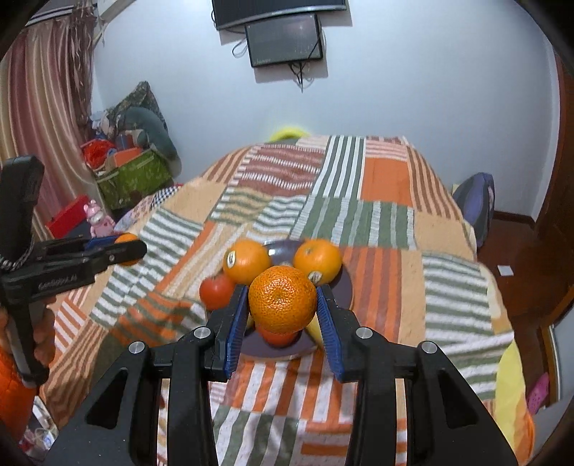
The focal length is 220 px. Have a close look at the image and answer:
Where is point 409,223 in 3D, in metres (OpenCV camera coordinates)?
(0.246, -0.026, 0.372)

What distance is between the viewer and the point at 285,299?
0.348ft

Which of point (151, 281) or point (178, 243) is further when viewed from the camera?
point (178, 243)

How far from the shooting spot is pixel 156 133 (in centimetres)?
128.0

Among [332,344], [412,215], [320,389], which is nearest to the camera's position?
[332,344]

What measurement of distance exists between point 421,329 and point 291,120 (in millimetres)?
1279

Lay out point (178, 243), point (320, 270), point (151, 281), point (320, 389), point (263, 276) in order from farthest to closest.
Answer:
1. point (178, 243)
2. point (151, 281)
3. point (320, 270)
4. point (320, 389)
5. point (263, 276)

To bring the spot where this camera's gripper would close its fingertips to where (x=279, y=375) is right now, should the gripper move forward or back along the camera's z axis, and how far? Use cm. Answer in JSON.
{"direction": "forward", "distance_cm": 7.1}

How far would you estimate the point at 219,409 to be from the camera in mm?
170

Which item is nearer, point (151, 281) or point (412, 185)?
point (151, 281)

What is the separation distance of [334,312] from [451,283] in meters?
0.27

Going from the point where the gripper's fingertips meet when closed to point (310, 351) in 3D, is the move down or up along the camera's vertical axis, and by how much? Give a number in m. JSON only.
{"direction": "down", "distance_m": 0.082}

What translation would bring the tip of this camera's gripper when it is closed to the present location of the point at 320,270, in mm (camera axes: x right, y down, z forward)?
(46, 3, 131)

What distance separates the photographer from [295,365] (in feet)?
0.66

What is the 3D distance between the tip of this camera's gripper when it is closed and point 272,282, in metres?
0.02

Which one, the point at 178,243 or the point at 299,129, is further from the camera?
the point at 299,129

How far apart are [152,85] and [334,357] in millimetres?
1854

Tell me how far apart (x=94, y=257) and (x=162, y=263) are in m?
0.27

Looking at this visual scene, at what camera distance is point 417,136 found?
103.7 cm

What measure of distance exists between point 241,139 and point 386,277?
52.55 inches

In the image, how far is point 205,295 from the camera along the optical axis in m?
0.26

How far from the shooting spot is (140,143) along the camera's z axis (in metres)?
1.25

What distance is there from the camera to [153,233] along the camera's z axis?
0.41 meters

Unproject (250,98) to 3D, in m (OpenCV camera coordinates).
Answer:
(-0.185, -0.840, 1.147)

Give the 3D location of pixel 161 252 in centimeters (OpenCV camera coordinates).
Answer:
(-23.4, 2.9, 39.3)

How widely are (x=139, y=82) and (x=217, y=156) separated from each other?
947 mm

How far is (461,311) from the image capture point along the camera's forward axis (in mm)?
211
